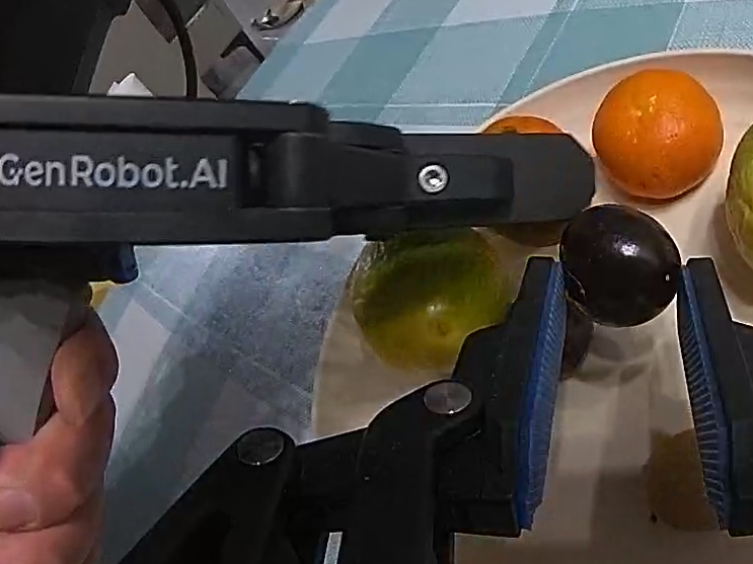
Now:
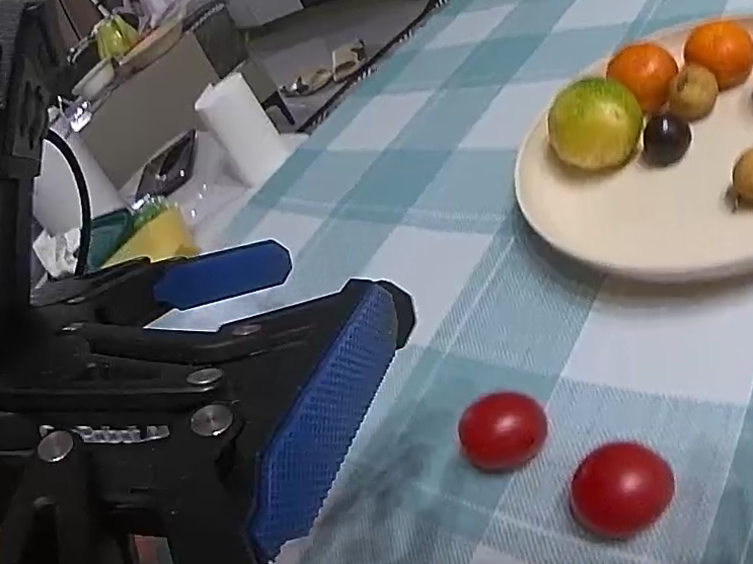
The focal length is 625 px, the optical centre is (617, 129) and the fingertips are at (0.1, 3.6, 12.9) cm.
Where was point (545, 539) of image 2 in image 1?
out of view
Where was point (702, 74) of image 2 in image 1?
[618, 186]
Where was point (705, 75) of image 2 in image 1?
[623, 188]
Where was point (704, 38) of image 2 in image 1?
[622, 118]
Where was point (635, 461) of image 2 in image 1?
out of view
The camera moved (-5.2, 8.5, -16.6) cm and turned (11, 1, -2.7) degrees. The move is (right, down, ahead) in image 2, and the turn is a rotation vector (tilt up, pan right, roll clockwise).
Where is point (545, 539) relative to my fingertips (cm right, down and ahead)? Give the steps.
Match in image 1: out of view, so can't triangulate
Estimated depth ≈ 18.6 cm
Right of the camera ≈ -2.6 cm
Down from the camera ≈ 14.6 cm
Offset = (right, down, depth) - fingertips = (-2.6, 14.6, 18.6) - (0.1, 3.6, 12.9) = (-2.7, 11.0, 5.7) cm
Is that point where the fingertips would close? no
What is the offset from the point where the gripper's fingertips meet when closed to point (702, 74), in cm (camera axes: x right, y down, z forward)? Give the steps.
Match in image 1: (618, 186)
Lens distortion: small
Corrected for the turn = (618, 186) rotated by (-11, -1, 2.7) degrees = (601, 310)
Parallax in y = 310 - 74 = 236 px
Pixels from centre = 310 - 129 = 181 px
Depth = (focal length * move down - pixels from centre * move ahead) / parallax = (625 * 8.5 - 181 * (-16.6)) / 236 = (5312.5 - (-3004.6)) / 236 = 8317.1 / 236 = 35.2 cm
Right of the camera = (x - centre x) * depth / focal length = (702 - 617) * 35.2 / 625 = 4.8 cm
Down from the camera = (y - centre y) * depth / focal length = (74 - 129) * 35.2 / 625 = -3.1 cm
Offset = (right, down, depth) - fingertips = (4.8, -3.1, 35.2) - (0.1, 3.6, 12.9) = (4.7, -6.7, 22.3) cm
Is that point where the fingertips would close? no
